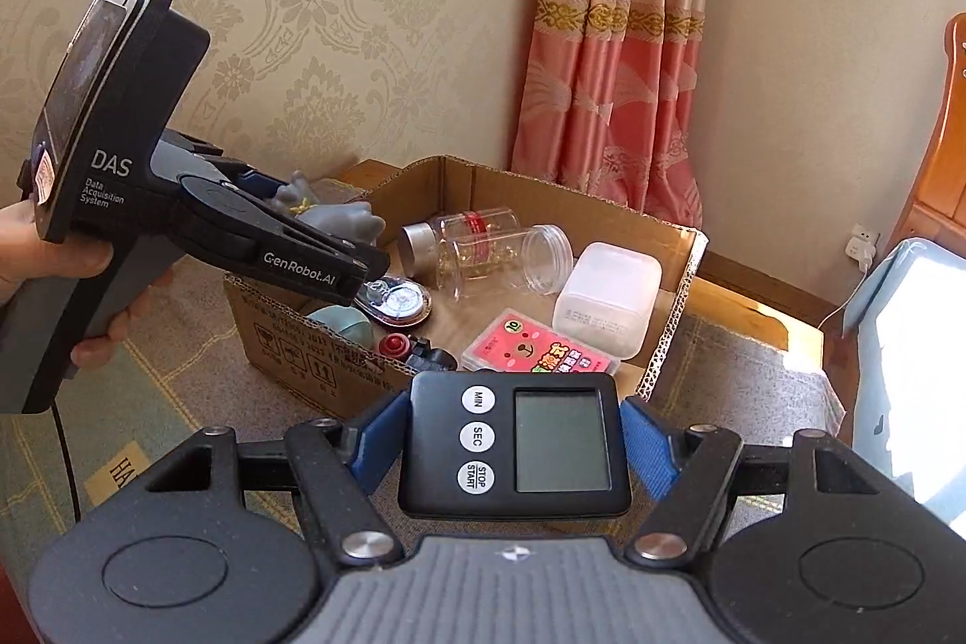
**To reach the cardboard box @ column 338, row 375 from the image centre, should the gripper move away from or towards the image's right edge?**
Away from.

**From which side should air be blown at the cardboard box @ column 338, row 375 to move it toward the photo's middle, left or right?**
Left.

